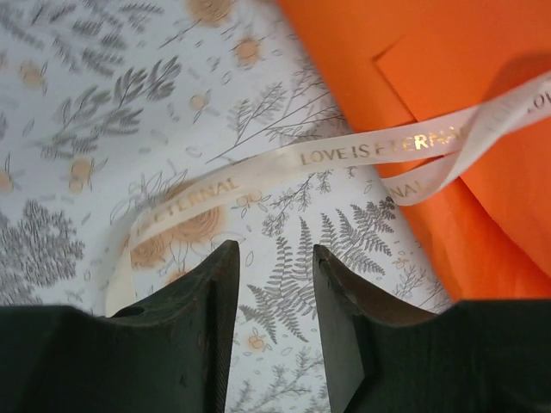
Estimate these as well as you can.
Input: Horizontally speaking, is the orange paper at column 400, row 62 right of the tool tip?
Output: Yes.
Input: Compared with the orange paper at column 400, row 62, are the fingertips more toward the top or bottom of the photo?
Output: The fingertips are nearer the bottom of the photo than the orange paper at column 400, row 62.
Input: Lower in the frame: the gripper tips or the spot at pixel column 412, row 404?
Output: The spot at pixel column 412, row 404 is lower in the frame.
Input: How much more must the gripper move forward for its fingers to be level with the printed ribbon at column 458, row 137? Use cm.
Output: About 9.5 cm, forward only.
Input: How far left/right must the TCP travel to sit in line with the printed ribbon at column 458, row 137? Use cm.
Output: From here, 11.9 cm right.
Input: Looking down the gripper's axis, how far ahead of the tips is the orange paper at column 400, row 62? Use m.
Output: That'd be 0.116 m.
